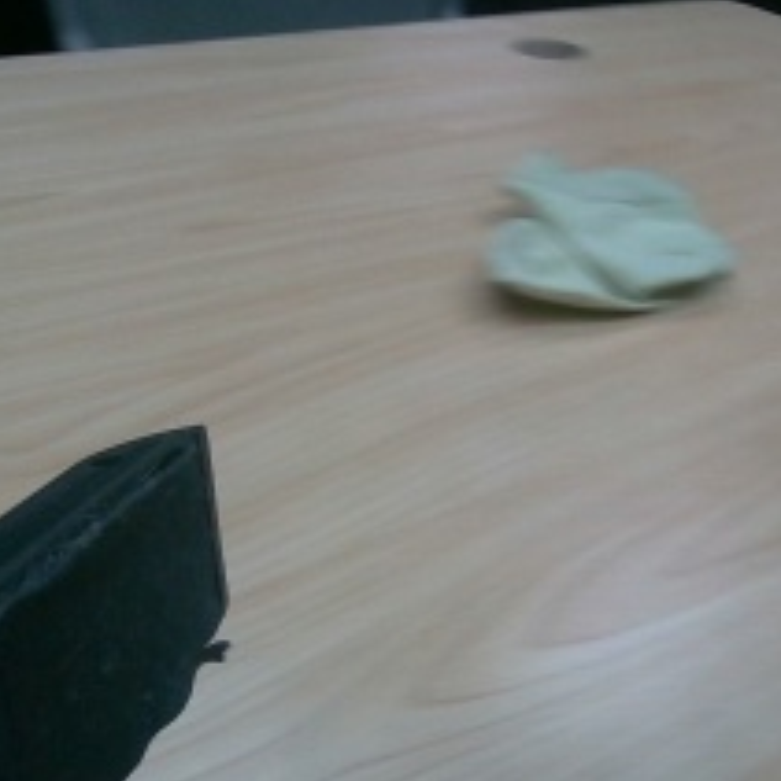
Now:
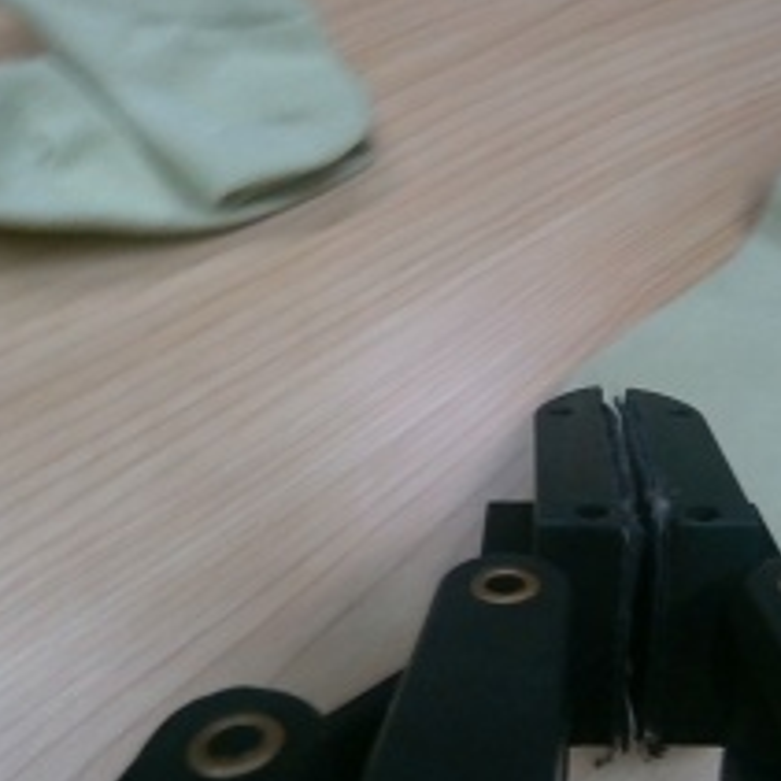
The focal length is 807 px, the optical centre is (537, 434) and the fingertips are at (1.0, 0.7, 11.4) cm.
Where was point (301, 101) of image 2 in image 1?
[684, 245]
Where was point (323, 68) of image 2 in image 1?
[696, 230]
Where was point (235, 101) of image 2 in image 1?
[643, 243]
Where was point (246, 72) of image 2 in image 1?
[649, 229]
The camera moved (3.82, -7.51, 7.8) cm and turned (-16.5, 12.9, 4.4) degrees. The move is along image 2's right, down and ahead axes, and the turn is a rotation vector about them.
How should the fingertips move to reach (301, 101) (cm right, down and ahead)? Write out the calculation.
In image 1: (684, 245)
Lens distortion: small
Corrected for the turn = (684, 245) rotated by (16.5, -12.9, -4.4) degrees = (480, -27)
Parallax in x = 480 − 301 = 179 px
Pixels from centre = 480 − 537 = -57 px
Depth = (focal length × move right − pixels from centre × move ahead) / parallax = (807 × 3.82 − (-57) × 7.8) / 179 = (3082.74 − (-444.6)) / 179 = 3527.34 / 179 = 19.7 cm
Right of the camera = (x − centre x) × depth / focal length = (301 − 537) × 19.7 / 807 = -5.8 cm
Down from the camera = (y − centre y) × depth / focal length = (101 − 434) × 19.7 / 807 = -8.1 cm
From the fingertips = (right, down, depth) − fingertips = (-5.8, -8.1, 19.7) − (1.0, 0.7, 11.4) = (-6.8, -8.8, 8.3) cm
Between the fingers? no
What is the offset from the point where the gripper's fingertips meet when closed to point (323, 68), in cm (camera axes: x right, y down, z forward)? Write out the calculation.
In image 1: (696, 230)
Lens distortion: small
Corrected for the turn = (696, 230) rotated by (16.5, -12.9, -4.4) degrees = (492, -45)
Parallax in x = 492 − 323 = 169 px
Pixels from centre = 492 − 537 = -45 px
Depth = (focal length × move right − pixels from centre × move ahead) / parallax = (807 × 3.82 − (-45) × 7.8) / 169 = (3082.74 − (-351)) / 169 = 3433.74 / 169 = 20.3 cm
Right of the camera = (x − centre x) × depth / focal length = (323 − 537) × 20.3 / 807 = -5.4 cm
Down from the camera = (y − centre y) × depth / focal length = (68 − 434) × 20.3 / 807 = -9.2 cm
From the fingertips = (right, down, depth) − fingertips = (-5.4, -9.2, 20.3) − (1.0, 0.7, 11.4) = (-6.4, -9.9, 8.9) cm
Between the fingers? no
